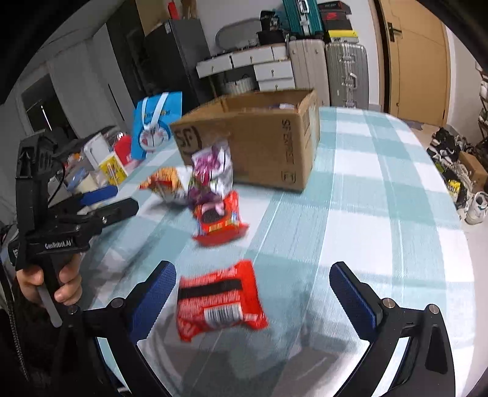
**I need the depth offset of the yellow carton seen at 113,169 relative to the orange snack bag seen at 165,183, please. Report lengths in meters. Digits only.**
0.306

**The orange snack bag seen at 165,183 and the spot at 361,84: distance? Report lengths in meters. Digits only.**
1.873

**Range to the spot at 277,188? Report lengths in meters. Digits only.**
0.273

**If I'm looking through this camera, how far away is the cardboard SF box seen at 259,143? Report lengths in meters. Digits only.**
0.218

**the camera and the blue Doraemon bag seen at 155,122 less than 1 m apart? (Y/N)**
Y

**Can you tell how far the red cookie pack seen at 218,220 is from the camera? Report lengths in meters. Digits only.**
0.211

**I'm trying to figure out if the purple bag seen at 210,168 or the spot at 207,311 is closer to the camera. Which?**
spot at 207,311

**What depth would a depth sensor at the camera report for the spot at 361,84? Report lengths in meters. Digits only.**
1.210

